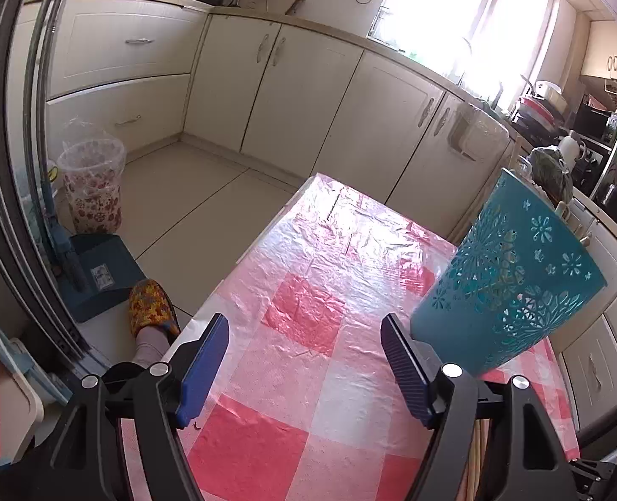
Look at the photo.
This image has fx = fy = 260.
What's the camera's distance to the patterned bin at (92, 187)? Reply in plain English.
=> It's 482 mm away.
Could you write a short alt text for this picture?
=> A gripper reaches over a checked tablecloth with a teal cut-out basket on it, in a kitchen lined with cupboards.
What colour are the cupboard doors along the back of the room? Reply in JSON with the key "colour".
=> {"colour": "white"}
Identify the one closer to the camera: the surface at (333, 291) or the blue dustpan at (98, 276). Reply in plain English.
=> Should be the surface at (333, 291).
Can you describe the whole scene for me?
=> A two-fingered gripper hovers over a table with a shiny pink and white checked cover, where a teal basket with floral cut-outs stands on the right. Behind it is a kitchen with pale cupboards, a bright window and various items on the counter. On the left, a patterned bin and a blue dustpan are on the tiled floor, near a foot in a colourful patterned slipper.
